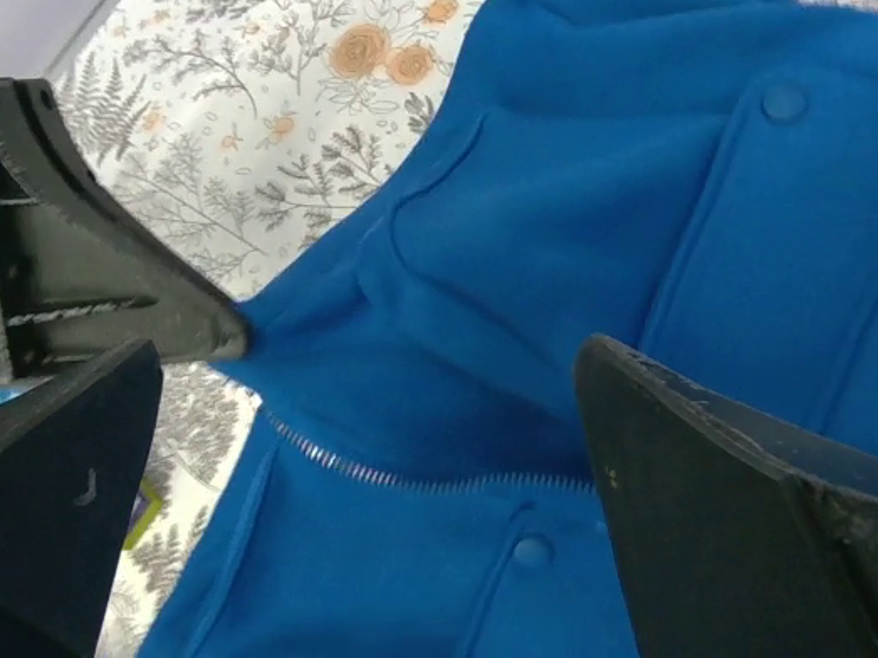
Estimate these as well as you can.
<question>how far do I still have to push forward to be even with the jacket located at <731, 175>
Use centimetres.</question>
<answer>13.1</answer>
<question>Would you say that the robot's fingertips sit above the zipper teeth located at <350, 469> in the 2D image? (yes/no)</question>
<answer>yes</answer>
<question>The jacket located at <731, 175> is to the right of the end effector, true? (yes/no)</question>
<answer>yes</answer>
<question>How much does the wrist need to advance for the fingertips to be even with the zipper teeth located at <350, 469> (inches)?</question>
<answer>1.0</answer>
